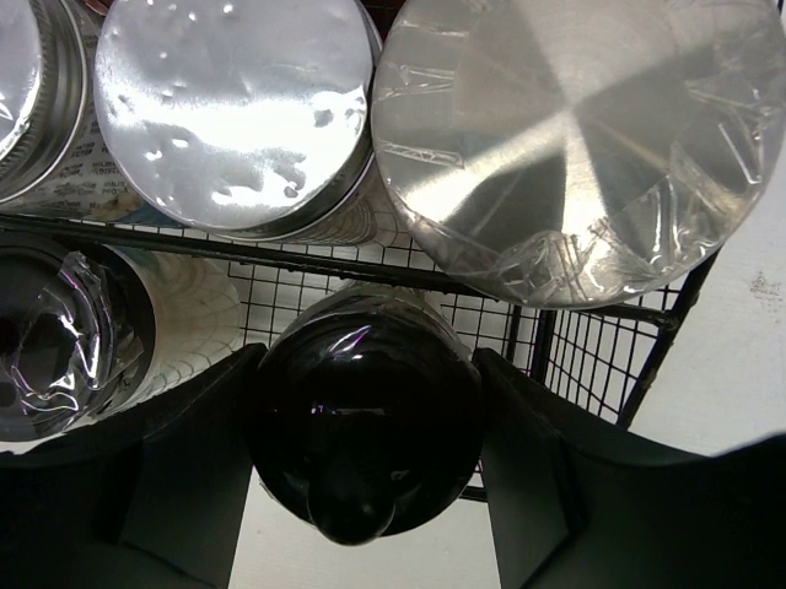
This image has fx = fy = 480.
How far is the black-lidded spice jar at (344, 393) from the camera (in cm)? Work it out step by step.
Real size ≈ 5.7 cm
Edge pixels: (283, 332), (453, 501)
Size in the image = √((453 − 283)² + (501 − 332)²) = 240 px
Depth = focal length × real size ÷ size in the image = 480 × 5.7 ÷ 240 = 11.4 cm
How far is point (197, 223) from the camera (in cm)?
9.3
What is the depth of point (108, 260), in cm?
14.7
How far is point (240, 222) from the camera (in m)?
0.091
